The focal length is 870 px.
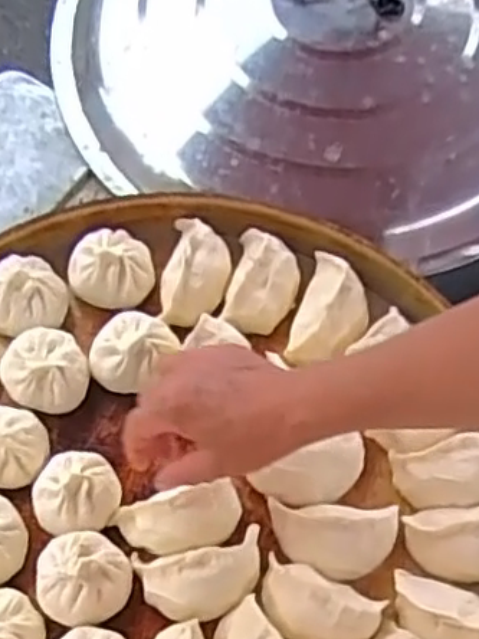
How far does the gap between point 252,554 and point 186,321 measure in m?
0.21

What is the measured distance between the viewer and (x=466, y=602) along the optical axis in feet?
1.99

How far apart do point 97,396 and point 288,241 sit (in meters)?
0.21

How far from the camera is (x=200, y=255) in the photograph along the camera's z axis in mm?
739

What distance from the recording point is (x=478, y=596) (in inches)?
24.12

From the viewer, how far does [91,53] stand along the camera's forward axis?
36.91 inches

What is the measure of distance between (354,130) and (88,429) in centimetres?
37.1

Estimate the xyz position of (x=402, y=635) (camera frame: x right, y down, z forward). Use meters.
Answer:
(0.116, 0.222, 0.592)

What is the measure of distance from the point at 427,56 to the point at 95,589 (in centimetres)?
58.2

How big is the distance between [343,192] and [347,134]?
0.185 feet

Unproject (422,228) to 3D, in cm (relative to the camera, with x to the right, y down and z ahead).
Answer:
(16.8, -7.8, 84.9)

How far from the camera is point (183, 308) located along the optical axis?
28.96 inches

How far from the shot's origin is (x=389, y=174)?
84.1cm

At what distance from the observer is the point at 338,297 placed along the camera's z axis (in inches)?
28.25

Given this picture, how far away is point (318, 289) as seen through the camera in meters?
0.75

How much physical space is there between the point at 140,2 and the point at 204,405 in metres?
0.57

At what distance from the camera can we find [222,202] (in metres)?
0.76

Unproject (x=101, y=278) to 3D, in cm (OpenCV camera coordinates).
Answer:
(-11.4, -3.0, 73.2)
